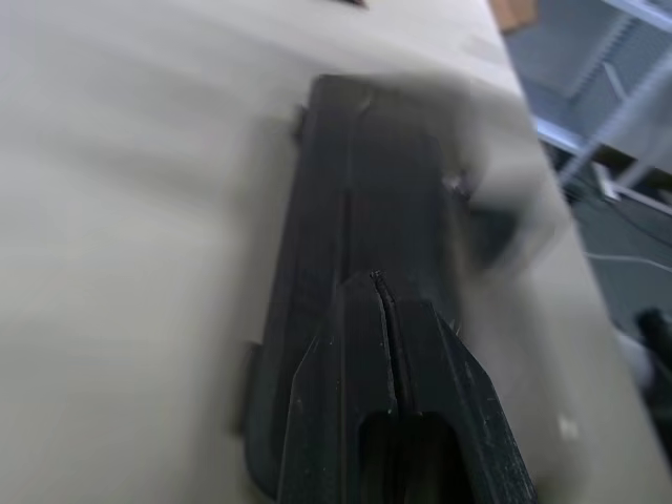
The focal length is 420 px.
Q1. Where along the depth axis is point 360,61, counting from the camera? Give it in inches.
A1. 11.5 inches.

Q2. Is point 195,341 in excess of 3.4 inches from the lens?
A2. Yes.

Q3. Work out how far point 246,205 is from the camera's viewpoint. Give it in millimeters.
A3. 165 millimeters.

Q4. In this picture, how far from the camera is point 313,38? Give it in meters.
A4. 0.289 meters.

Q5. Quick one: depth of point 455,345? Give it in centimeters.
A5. 6.6 centimeters.

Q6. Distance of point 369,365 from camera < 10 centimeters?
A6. Yes.

